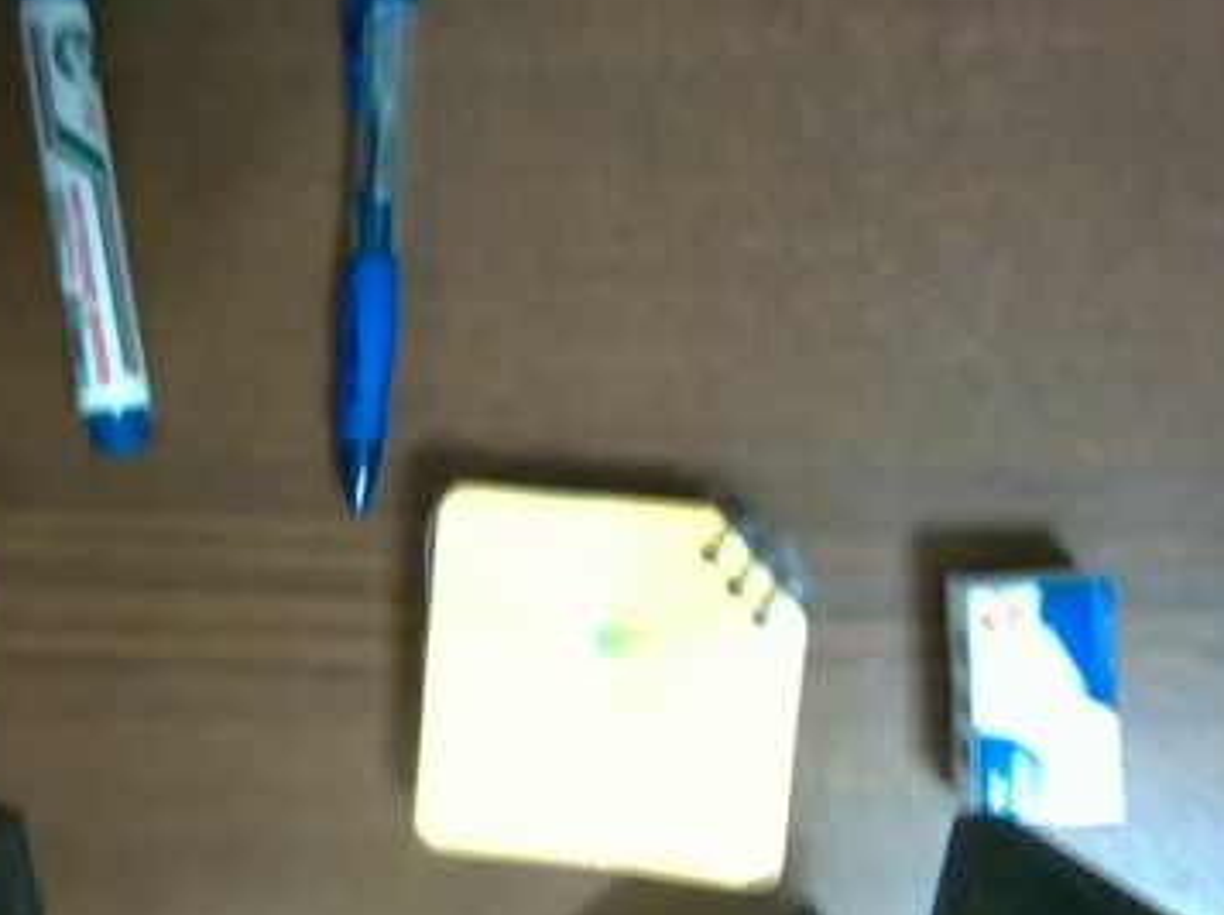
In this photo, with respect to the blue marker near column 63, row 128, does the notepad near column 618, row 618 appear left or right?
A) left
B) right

B

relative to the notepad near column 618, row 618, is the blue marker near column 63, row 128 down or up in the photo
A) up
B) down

A

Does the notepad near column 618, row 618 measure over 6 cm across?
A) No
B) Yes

B

